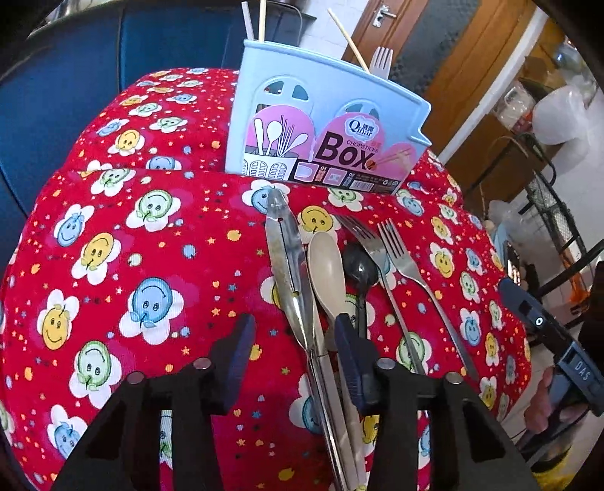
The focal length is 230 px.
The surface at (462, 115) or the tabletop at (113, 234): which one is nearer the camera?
tabletop at (113, 234)
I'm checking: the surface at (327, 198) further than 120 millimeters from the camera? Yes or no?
yes
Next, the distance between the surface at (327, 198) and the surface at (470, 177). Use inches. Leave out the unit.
50.0
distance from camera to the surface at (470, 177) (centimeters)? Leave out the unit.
96.6
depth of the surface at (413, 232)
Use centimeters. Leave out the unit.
20.6
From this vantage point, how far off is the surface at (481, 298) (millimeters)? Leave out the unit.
196
